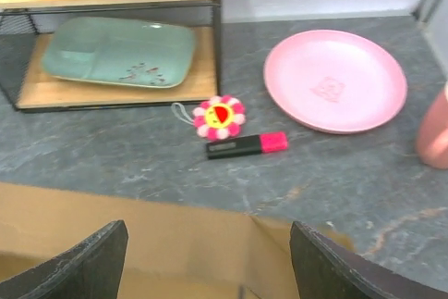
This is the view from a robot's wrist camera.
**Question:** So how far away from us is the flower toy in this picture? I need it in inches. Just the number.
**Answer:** 19.3

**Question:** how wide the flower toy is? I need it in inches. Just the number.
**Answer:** 2.8

